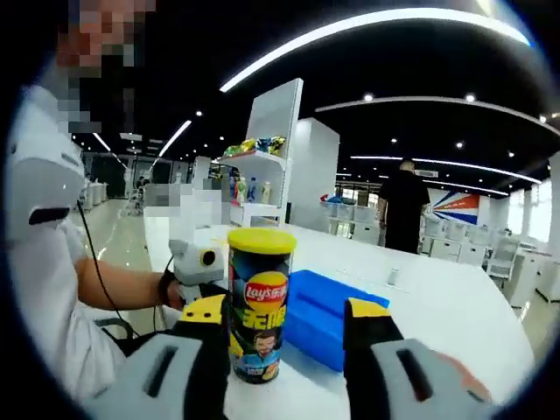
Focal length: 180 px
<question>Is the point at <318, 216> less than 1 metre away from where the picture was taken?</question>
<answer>No.</answer>
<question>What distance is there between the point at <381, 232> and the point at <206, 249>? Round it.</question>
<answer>2.5 metres.</answer>
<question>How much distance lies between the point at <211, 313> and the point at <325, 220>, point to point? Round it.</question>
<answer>3.0 metres.</answer>
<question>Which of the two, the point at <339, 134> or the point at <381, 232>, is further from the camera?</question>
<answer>The point at <339, 134>.</answer>
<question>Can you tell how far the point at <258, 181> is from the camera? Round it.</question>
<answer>1.5 metres.</answer>
